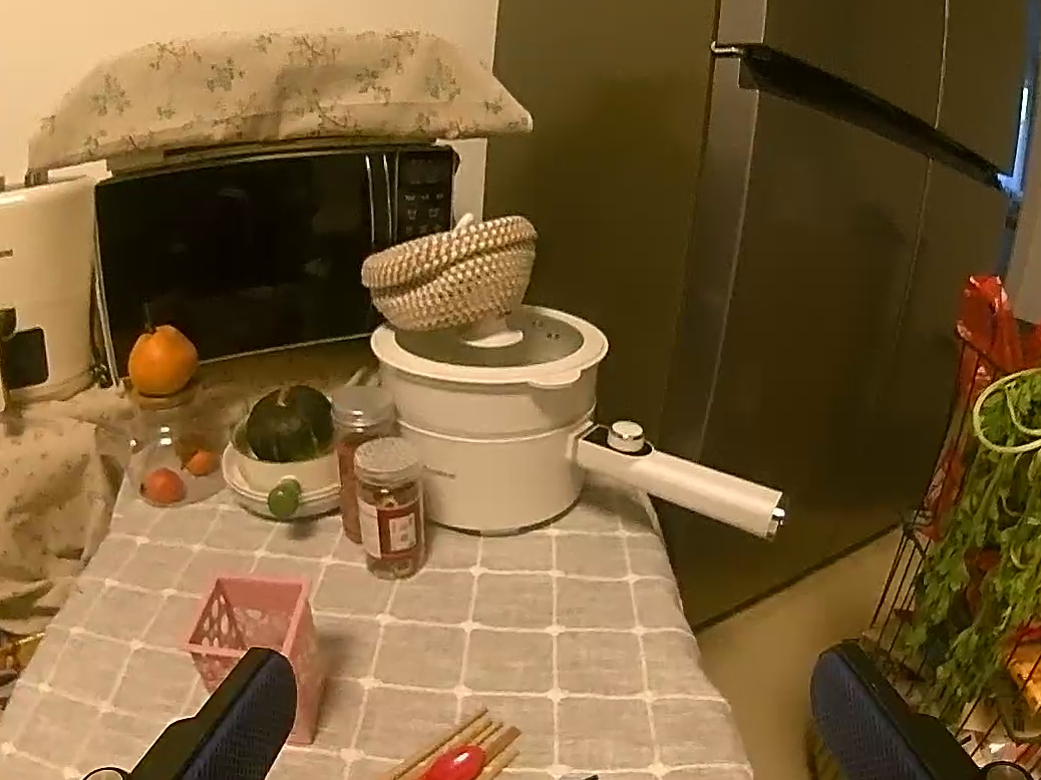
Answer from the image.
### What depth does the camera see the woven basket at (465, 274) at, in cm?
52.4 cm

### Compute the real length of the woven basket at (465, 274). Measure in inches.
6.4 in

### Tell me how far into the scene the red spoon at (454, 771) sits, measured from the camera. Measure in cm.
36.9 cm

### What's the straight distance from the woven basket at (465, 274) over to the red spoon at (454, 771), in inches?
15.9 in

